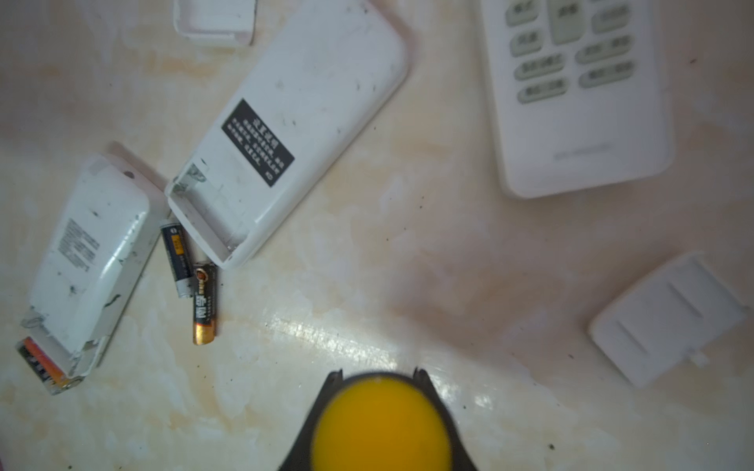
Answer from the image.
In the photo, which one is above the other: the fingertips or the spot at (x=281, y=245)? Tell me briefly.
The spot at (x=281, y=245) appears above the fingertips in the photo.
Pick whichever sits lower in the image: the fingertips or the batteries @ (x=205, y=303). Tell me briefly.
The fingertips are lower in the image.
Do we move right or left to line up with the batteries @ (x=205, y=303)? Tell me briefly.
The side of the gripper that the batteries @ (x=205, y=303) is on is the left.
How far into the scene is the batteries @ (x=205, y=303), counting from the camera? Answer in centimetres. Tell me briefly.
The batteries @ (x=205, y=303) sits 14.5 cm from the camera.
